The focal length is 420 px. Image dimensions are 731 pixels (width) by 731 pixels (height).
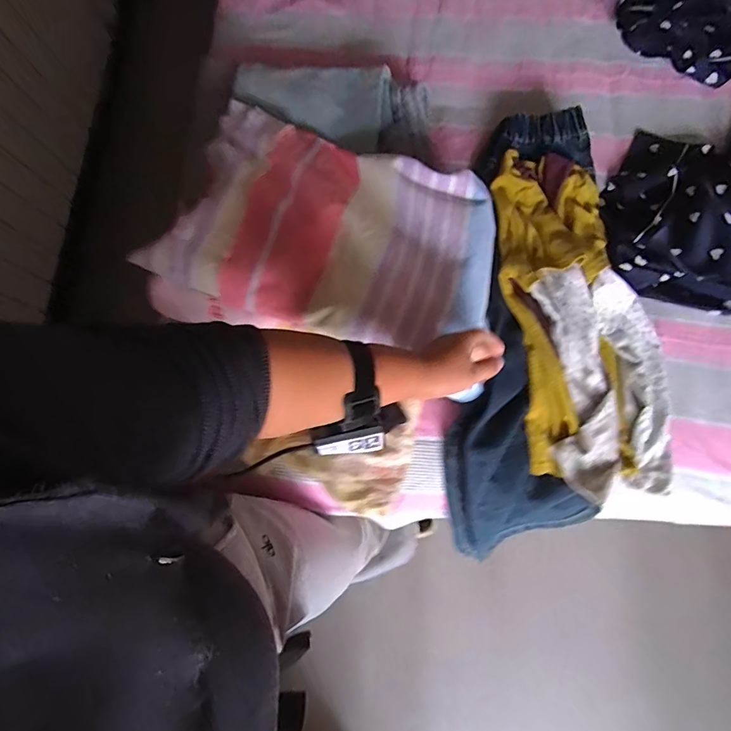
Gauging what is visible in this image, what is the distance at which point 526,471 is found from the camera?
562 millimetres

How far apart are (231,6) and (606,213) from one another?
80.5 centimetres

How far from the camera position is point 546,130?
0.662m

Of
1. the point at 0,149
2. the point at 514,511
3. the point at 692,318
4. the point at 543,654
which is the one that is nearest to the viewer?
the point at 514,511

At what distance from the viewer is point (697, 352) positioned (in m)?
0.620

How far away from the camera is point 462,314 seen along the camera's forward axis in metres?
0.524

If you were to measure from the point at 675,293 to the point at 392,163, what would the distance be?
1.526ft

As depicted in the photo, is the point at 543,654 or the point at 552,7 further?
the point at 543,654

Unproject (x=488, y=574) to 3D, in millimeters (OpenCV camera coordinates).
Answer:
(331, 563, 1145)

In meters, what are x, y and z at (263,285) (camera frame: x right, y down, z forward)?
(-0.126, -0.100, 0.527)

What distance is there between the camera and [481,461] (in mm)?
552

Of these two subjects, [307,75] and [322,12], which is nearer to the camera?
[307,75]

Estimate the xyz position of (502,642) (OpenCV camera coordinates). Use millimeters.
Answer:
(351, 713, 1090)

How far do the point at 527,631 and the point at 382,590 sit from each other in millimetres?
383

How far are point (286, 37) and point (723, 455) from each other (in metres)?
0.987

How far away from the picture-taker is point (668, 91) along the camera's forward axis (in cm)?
74.1

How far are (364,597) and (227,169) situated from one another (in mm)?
1053

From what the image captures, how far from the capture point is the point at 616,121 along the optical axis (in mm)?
728

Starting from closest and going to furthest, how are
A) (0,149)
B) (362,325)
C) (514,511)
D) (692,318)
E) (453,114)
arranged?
(362,325)
(514,511)
(692,318)
(453,114)
(0,149)

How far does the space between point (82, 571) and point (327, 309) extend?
382mm

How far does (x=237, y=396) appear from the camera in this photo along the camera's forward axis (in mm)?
274

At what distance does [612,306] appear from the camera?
2.015 ft

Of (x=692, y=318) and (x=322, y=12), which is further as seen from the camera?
(x=322, y=12)
